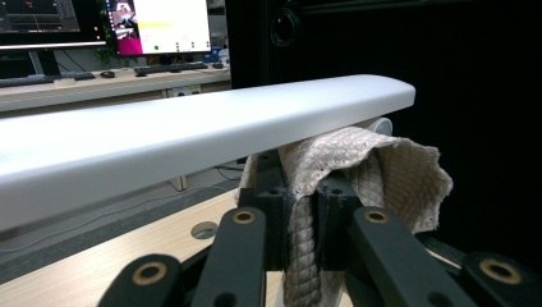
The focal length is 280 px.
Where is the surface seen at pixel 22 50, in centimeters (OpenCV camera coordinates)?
(-130.2, -54.2, 144.7)

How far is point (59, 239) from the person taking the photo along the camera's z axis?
145.0cm

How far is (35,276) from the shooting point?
0.410 meters

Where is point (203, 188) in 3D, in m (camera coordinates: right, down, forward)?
(-0.455, 0.238, 1.895)

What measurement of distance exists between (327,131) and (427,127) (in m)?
1.125

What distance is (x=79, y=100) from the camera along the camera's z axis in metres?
1.309

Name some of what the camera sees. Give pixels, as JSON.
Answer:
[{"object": "beige waffle cloth", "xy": [377, 172]}, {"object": "bar", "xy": [192, 133]}]

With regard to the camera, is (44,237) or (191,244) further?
(44,237)

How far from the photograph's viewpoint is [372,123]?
9.3cm

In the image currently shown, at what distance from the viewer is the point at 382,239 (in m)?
0.062

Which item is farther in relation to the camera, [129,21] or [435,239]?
[129,21]

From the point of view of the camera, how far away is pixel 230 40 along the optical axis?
1397 mm

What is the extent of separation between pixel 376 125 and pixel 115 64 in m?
2.379

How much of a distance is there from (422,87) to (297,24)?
617 mm

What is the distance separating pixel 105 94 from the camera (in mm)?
1364

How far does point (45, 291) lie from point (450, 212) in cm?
125.0

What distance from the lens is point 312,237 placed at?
0.083 metres

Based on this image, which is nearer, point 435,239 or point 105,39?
point 435,239
